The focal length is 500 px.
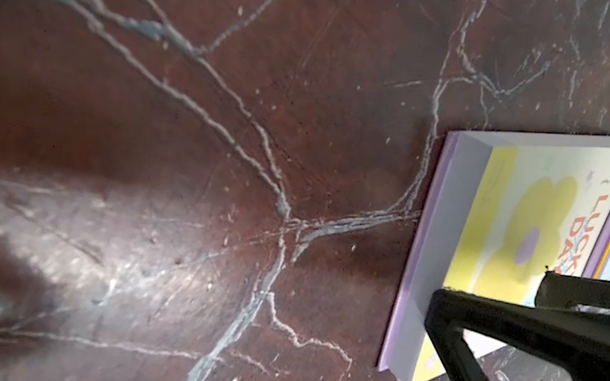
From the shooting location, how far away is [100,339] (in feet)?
0.37

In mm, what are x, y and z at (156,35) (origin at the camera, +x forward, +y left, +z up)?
(98, 29, 28)

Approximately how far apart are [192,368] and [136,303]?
0.03 meters

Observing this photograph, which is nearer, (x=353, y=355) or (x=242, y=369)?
(x=242, y=369)

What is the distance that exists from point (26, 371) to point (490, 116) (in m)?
0.16

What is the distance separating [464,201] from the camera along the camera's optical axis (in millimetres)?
170

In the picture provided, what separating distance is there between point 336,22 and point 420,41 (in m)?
0.03

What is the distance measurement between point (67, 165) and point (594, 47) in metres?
0.21

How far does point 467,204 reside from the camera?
0.17 metres

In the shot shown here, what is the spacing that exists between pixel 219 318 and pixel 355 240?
0.05m

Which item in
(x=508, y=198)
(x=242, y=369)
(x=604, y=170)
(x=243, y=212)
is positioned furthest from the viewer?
(x=604, y=170)

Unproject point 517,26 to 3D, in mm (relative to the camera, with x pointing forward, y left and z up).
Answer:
(173, -70, 50)

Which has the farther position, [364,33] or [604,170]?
[604,170]

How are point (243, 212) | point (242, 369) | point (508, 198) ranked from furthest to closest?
point (508, 198), point (242, 369), point (243, 212)

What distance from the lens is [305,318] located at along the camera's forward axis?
157 millimetres

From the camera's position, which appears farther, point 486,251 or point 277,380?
point 486,251

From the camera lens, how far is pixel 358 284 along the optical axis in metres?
0.17

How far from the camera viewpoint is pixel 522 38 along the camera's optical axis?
0.580ft

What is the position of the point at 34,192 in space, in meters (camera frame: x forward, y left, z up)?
(0.093, 0.051, -0.001)

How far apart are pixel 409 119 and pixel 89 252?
0.10 metres

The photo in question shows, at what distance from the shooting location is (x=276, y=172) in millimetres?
128

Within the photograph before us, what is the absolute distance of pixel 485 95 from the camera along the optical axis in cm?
17.5

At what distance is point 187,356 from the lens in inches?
5.18
